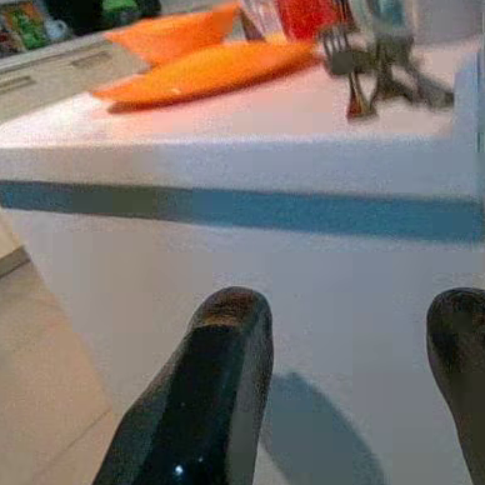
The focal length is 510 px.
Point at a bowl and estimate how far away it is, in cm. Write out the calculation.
Position in the image: (171, 35)
Edge pixels: (125, 47), (232, 26)
Span in pixels = sqrt((232 - 125)^2 + (47 - 26)^2) = 109 px
Physical span ≈ 14.4 cm
Distance = focal length * physical span / span in pixels = 510 * 14.4 / 109 = 67.4 cm
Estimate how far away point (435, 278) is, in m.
0.315
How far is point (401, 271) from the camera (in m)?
0.325
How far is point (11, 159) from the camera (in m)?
0.493
